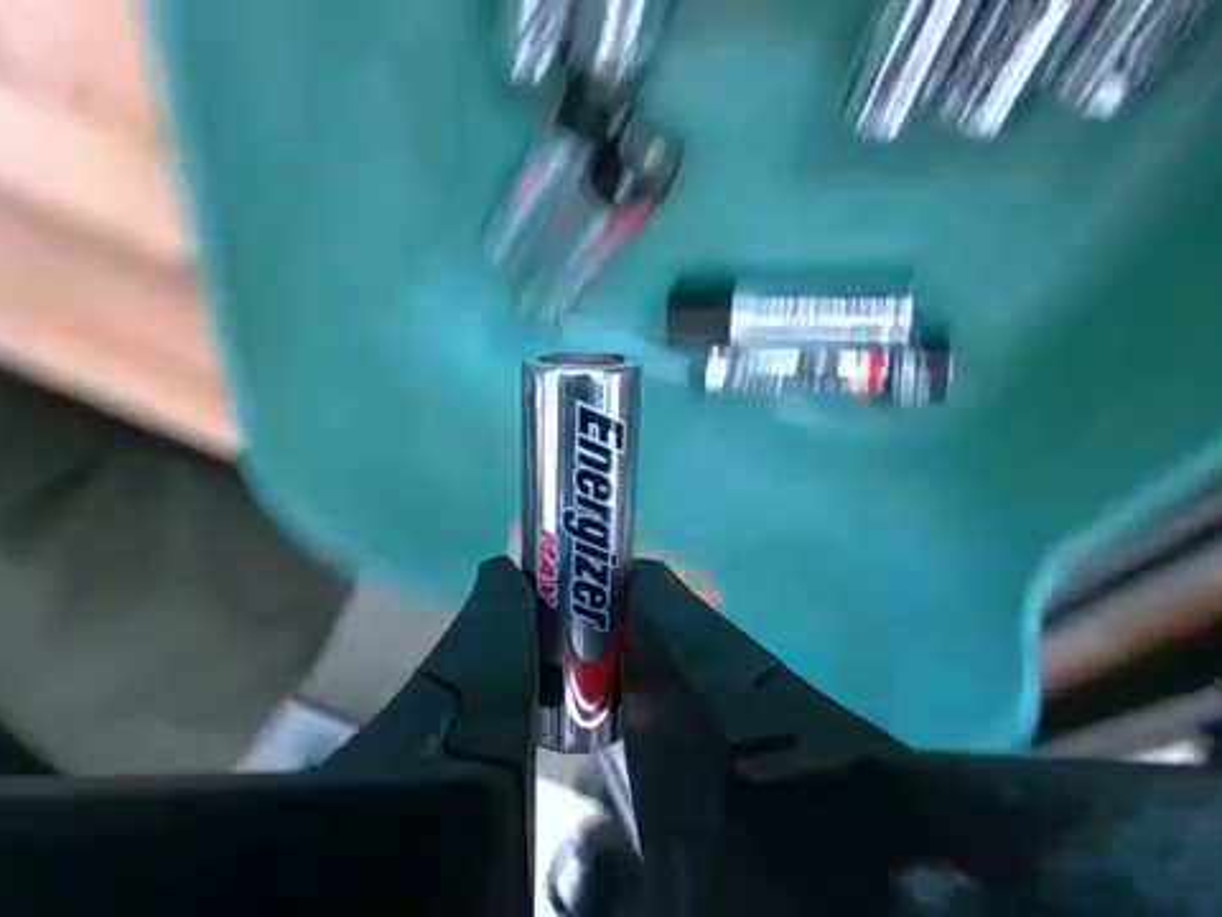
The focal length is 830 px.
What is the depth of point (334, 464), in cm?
16.5
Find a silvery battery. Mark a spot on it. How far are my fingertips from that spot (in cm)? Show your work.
Where the fingertips would meet: pixel (576, 600), depth ≈ 10.9 cm
Silvery battery: pixel (579, 385), depth ≈ 8.7 cm
Forward = object depth - fingertip depth = 8.7 - 10.9 = -2.2 cm
Right of the fingertips ≈ -0.2 cm
Down from the fingertips ≈ -2.6 cm
Distance = √(forward² + right² + down²) = √((-2.2)² + (-0.2)² + (-2.6)²) = 3.4 cm
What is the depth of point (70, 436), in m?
0.334
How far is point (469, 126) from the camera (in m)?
0.166
